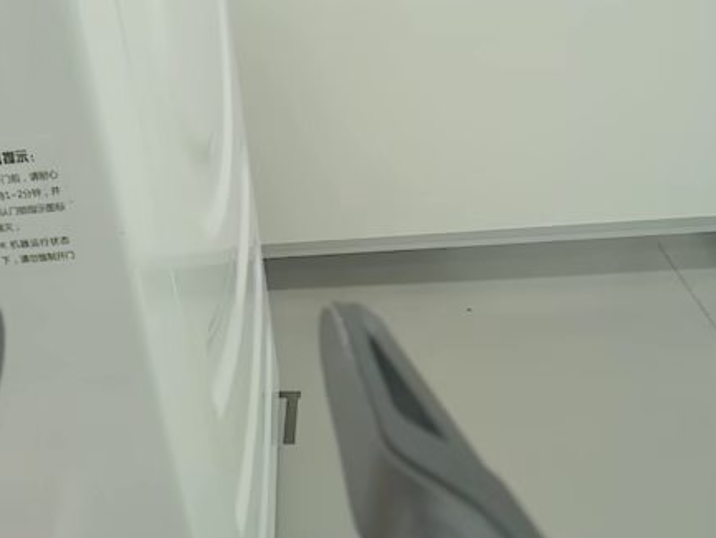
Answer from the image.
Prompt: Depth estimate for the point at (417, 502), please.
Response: 0.084 metres

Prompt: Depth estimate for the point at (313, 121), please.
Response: 0.891 metres

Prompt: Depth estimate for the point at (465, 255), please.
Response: 1.095 metres

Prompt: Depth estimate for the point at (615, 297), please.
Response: 0.998 metres

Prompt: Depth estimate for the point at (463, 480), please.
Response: 0.086 metres

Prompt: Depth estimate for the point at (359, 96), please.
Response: 0.883 metres

